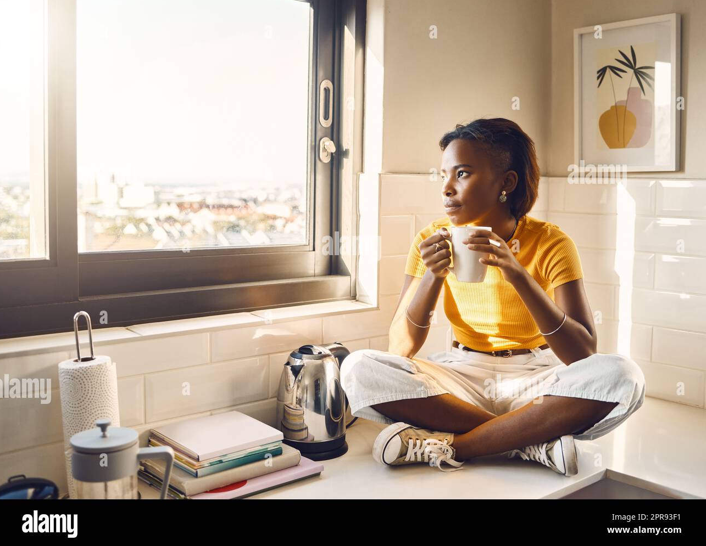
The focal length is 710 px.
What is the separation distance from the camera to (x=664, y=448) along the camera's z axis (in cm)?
184

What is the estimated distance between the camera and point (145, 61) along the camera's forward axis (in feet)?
5.60

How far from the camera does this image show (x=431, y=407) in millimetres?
1651

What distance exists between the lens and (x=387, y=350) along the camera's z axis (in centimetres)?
208

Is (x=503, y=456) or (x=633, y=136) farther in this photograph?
(x=633, y=136)

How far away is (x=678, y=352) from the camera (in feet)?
7.24

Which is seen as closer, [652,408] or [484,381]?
[484,381]

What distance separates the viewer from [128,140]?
1.70m

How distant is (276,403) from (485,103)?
1168mm

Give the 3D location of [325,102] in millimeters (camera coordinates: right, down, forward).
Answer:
(-79, -490, 2042)

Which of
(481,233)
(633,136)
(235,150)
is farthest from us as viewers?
(633,136)

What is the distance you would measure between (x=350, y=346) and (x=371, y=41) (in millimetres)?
869

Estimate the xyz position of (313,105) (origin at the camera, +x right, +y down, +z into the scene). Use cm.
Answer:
(-11, -48, 203)

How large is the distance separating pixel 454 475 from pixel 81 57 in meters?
1.27

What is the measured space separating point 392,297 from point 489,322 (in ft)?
1.10

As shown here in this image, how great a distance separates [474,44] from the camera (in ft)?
7.33

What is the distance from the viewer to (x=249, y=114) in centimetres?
191

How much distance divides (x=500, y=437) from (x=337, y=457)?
0.40m

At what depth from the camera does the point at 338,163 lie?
82.1 inches

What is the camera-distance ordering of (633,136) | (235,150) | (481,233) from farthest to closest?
1. (633,136)
2. (235,150)
3. (481,233)

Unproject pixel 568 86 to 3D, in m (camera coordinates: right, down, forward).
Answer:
(0.74, -0.65, 2.45)

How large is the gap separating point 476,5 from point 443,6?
0.15 meters

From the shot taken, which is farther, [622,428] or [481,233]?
[622,428]
